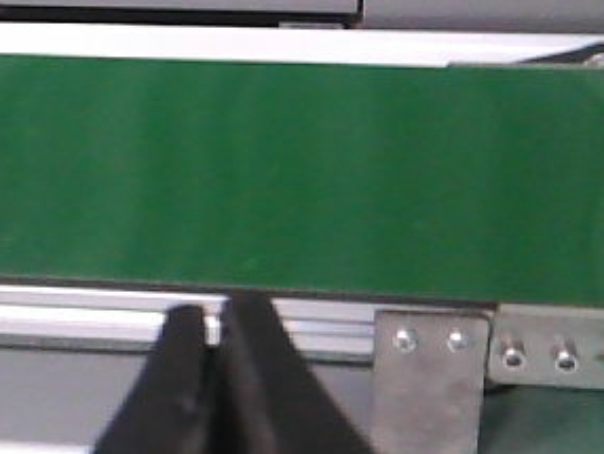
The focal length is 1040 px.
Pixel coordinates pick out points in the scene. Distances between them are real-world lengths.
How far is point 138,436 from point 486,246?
10.59 inches

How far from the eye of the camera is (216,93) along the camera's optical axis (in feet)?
1.368

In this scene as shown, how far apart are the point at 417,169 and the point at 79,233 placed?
0.122 m

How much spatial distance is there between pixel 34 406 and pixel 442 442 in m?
0.142

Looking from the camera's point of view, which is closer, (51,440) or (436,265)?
(436,265)

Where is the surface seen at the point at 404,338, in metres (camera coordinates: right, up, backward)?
(0.030, -0.033, -0.325)

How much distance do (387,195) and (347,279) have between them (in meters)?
0.048

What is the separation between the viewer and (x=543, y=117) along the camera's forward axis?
0.410 meters

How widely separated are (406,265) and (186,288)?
0.069 m

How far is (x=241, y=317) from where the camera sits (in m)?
0.110

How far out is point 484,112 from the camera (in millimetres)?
412

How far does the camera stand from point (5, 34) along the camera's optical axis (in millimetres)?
608

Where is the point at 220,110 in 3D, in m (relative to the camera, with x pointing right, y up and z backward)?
(-0.032, 0.045, -0.407)

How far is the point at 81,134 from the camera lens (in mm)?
392

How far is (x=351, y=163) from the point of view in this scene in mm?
381

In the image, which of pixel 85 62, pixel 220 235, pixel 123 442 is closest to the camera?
pixel 123 442

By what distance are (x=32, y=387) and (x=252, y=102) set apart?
0.137 metres

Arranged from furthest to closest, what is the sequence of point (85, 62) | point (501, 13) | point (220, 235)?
point (501, 13)
point (85, 62)
point (220, 235)

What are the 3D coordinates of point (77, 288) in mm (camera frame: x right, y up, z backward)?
(-70, -19, -326)

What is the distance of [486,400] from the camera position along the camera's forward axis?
385mm

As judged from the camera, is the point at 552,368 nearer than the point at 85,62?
Yes

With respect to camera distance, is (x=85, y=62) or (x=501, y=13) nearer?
(x=85, y=62)

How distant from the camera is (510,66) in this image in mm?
442
